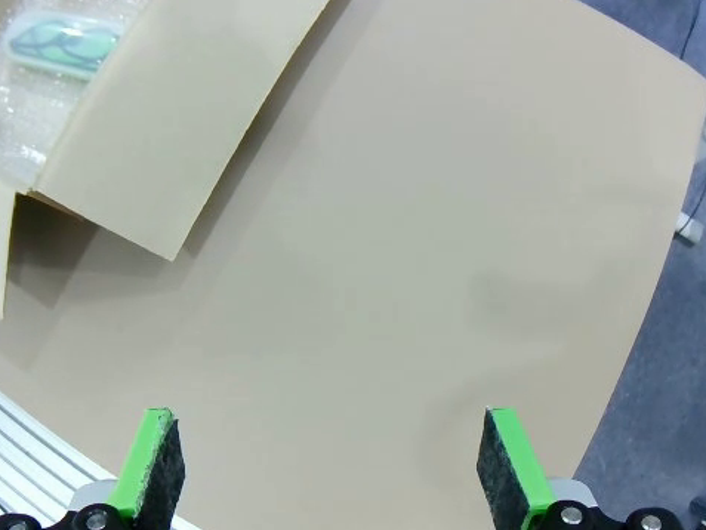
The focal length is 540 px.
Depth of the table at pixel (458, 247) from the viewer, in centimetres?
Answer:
The depth is 43.0 centimetres.
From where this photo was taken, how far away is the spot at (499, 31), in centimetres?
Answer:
Close to 45.6 centimetres.
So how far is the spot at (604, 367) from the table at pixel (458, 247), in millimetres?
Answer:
Looks like 162 millimetres.
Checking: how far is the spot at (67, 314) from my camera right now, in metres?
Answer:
0.437 metres, roughly.
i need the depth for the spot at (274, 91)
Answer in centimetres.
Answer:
The spot at (274, 91) sits about 45.6 centimetres away.
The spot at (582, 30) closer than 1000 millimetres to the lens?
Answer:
yep
